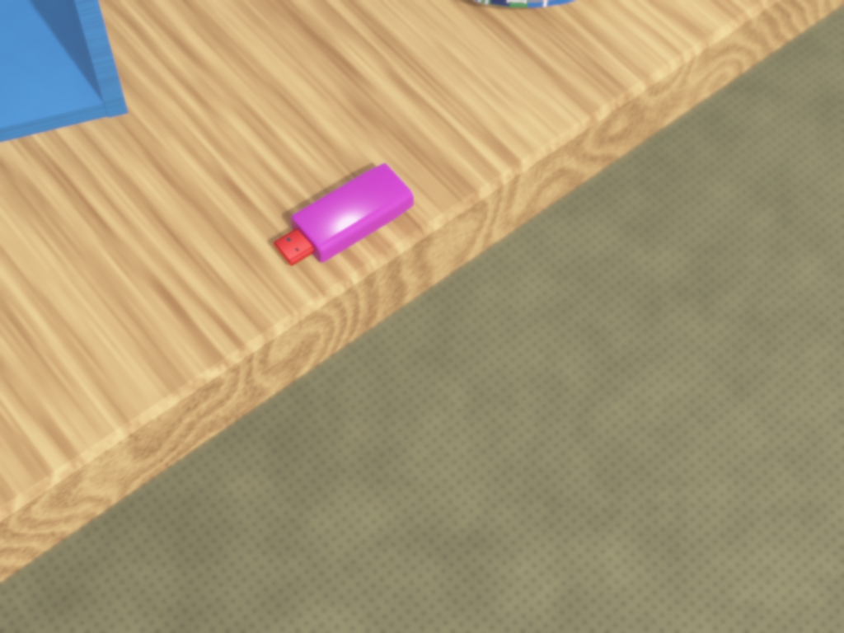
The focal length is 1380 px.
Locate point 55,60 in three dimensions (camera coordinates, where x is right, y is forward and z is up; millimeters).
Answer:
(-97, 366, 68)

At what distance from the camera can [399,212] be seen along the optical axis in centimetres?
34.4

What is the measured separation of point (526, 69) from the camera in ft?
1.225

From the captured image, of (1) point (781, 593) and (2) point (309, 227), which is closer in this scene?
(2) point (309, 227)

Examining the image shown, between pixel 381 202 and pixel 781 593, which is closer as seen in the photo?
pixel 381 202

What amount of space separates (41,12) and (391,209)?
0.116m

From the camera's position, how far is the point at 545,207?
15.09 inches

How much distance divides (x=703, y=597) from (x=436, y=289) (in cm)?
36.8

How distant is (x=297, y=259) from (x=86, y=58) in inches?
3.39

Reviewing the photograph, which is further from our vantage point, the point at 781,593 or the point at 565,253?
the point at 565,253

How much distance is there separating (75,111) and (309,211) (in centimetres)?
7.0

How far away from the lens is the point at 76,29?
1.220 ft

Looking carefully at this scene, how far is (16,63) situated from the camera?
14.38 inches

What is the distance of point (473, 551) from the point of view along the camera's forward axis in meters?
1.152

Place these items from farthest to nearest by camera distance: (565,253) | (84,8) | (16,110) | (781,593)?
(565,253), (781,593), (16,110), (84,8)

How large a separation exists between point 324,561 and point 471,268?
31.8 centimetres

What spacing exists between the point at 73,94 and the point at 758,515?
3.029ft

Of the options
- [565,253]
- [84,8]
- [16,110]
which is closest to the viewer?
[84,8]

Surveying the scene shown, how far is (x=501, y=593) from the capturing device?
1134mm

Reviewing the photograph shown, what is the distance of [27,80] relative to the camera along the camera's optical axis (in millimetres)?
362

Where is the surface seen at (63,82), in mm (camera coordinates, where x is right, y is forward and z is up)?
(-94, 362, 62)

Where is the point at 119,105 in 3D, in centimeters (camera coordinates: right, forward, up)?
(-7.9, 36.0, 5.5)

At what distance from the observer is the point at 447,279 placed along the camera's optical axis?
1290mm
